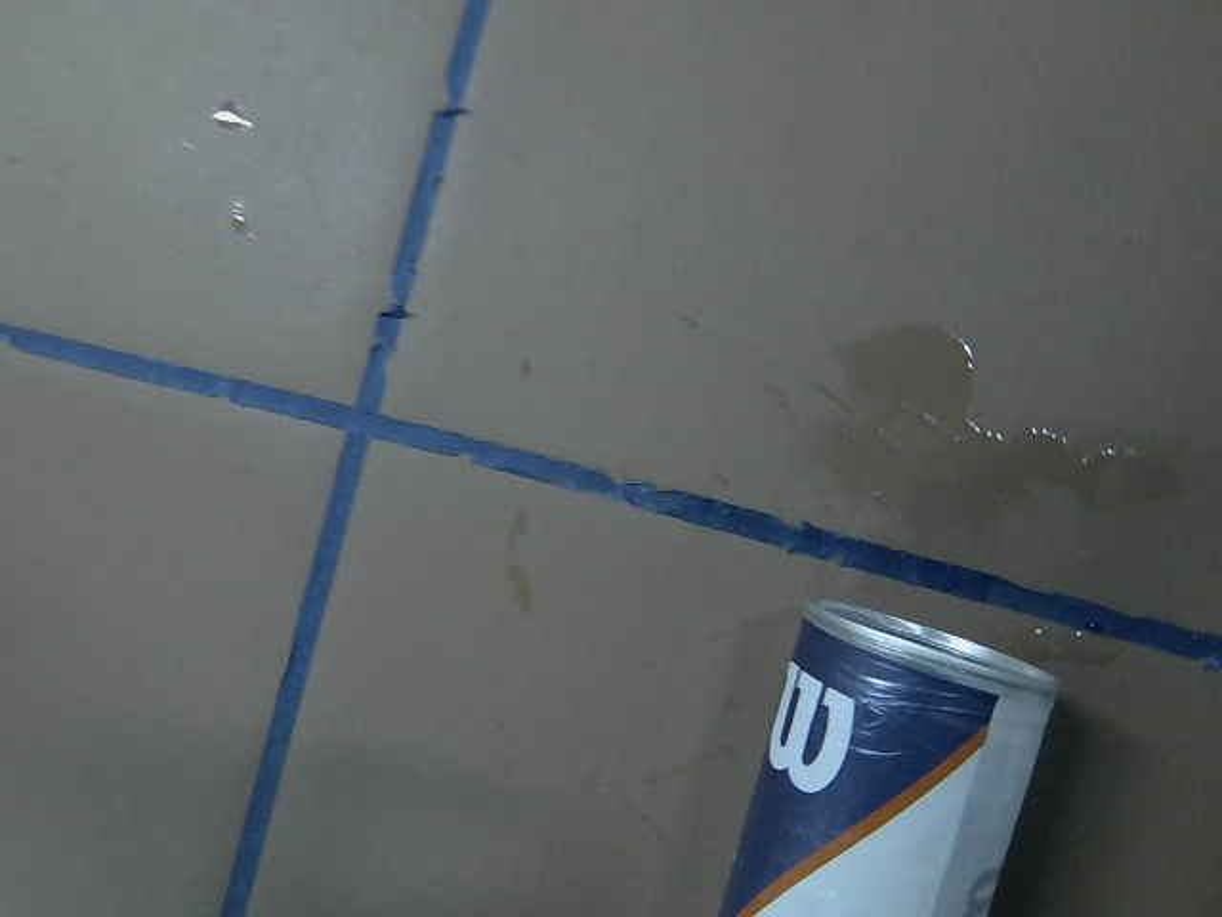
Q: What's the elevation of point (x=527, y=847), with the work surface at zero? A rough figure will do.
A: Its height is 0.00 m.
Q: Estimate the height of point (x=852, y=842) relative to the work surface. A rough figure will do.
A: Its height is 0.07 m.
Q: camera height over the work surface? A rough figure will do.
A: It's 0.32 m up.
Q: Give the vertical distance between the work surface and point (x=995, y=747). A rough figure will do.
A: Its height is 0.07 m.
